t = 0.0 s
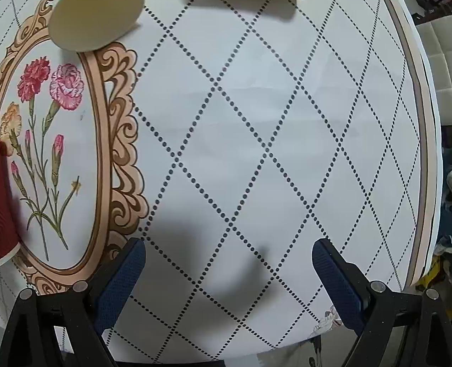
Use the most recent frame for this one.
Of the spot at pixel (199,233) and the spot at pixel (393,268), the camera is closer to the spot at pixel (199,233).
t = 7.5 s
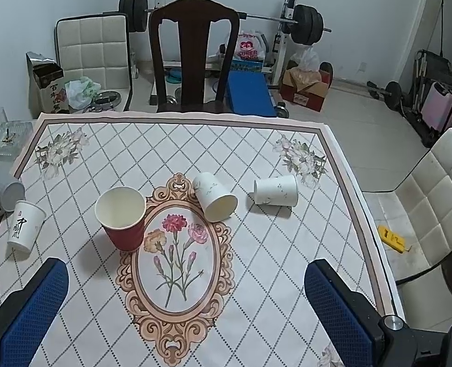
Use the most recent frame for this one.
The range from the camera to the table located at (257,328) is 0.463 m.
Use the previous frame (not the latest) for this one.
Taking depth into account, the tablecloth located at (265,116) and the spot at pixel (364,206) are 0.133 m apart.
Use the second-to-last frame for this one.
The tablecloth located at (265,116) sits 0.164 m from the camera.
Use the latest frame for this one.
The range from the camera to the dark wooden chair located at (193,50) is 1.278 m.
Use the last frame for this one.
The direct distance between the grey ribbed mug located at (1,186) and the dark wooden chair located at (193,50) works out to 1.086 m.
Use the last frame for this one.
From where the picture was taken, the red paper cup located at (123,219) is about 0.479 m away.
